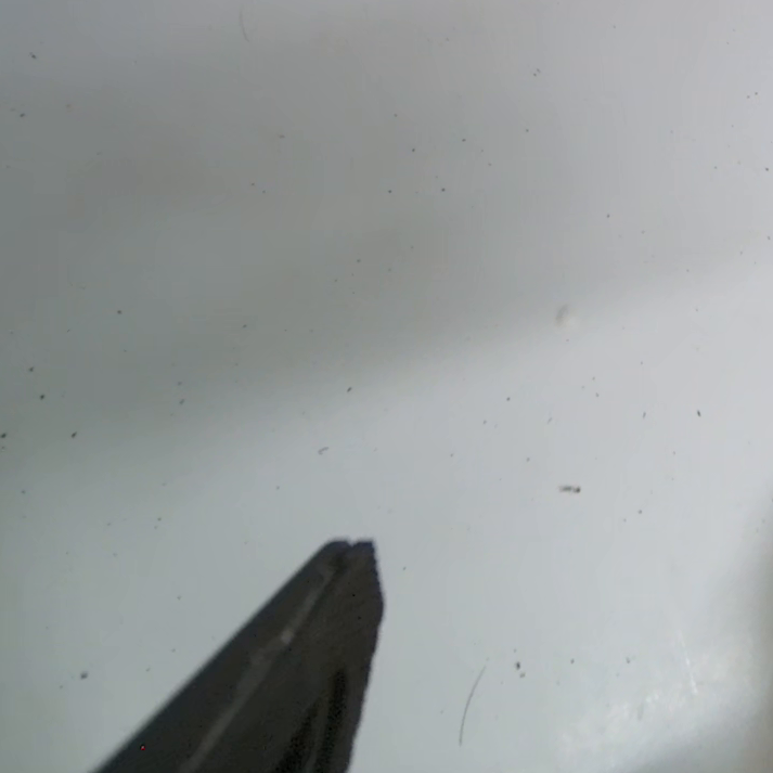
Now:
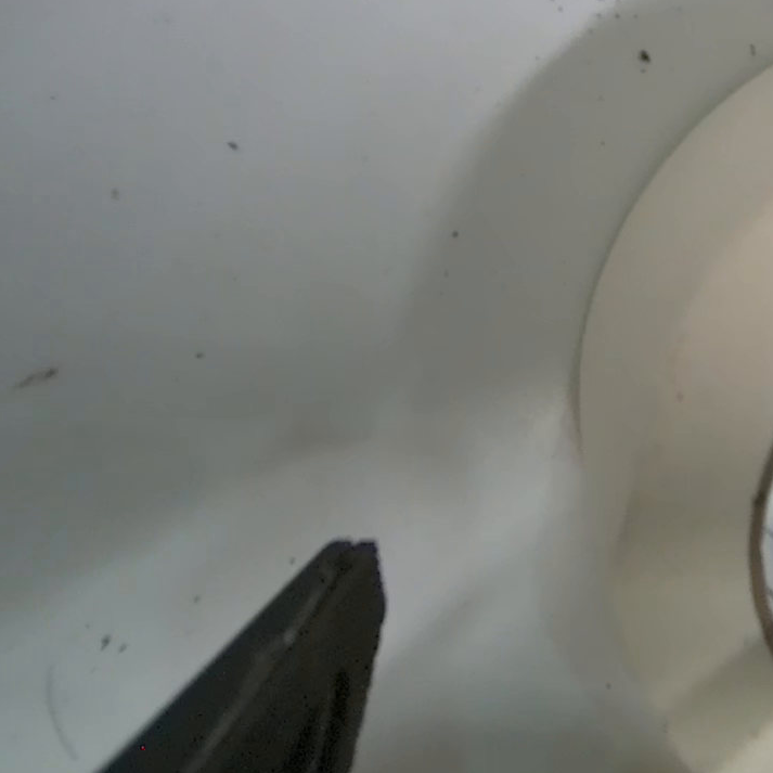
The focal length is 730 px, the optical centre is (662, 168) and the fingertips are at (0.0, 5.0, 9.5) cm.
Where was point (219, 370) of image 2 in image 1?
[645, 524]
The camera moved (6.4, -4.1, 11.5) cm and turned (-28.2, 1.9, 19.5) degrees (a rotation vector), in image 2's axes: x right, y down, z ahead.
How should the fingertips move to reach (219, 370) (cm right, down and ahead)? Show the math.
Same point in image 1: (645, 524)
Lens distortion: small
With the camera's turn undone = (645, 524) rotated by (28.2, -1.9, -19.5) degrees = (674, 137)
Shift in x = 674 - 219 = 455 px
Pixels from centre = 674 - 662 = 12 px
Depth = (focal length · move right - pixels from centre · move ahead) / shift = (730 · 6.4 - 12 · 11.5) / 455 = (4672 - 138) / 455 = 4534 / 455 = 10.0 cm
Right of the camera ≈ -6.0 cm
Down from the camera ≈ 2.6 cm
From the fingertips = (right, down, depth) - fingertips = (-6.0, 2.6, 10.0) - (0.0, 5.0, 9.5) = (-6.0, -2.4, 0.5) cm
Between the fingers? no
